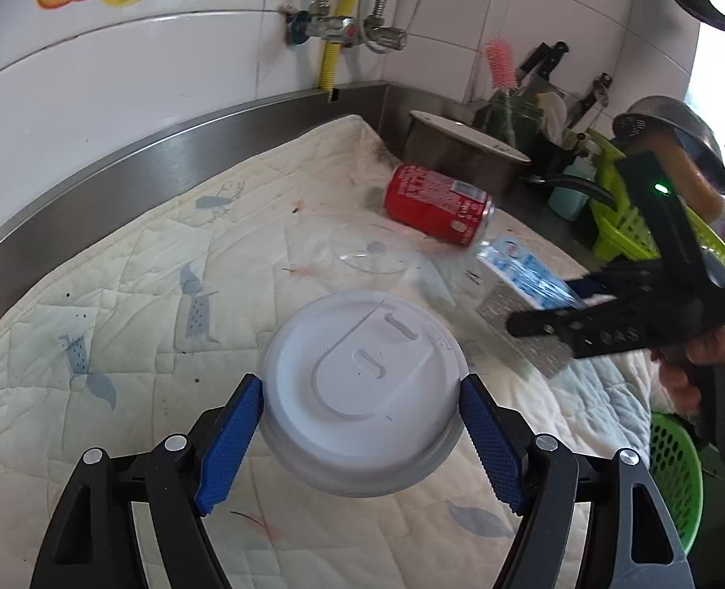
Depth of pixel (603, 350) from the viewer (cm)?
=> 13 cm
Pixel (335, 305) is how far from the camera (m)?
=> 0.13 m
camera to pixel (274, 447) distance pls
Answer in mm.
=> 106 mm
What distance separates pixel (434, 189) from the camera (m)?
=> 0.30 m
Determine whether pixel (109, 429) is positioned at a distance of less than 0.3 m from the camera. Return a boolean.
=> true
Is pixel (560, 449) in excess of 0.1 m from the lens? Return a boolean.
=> false
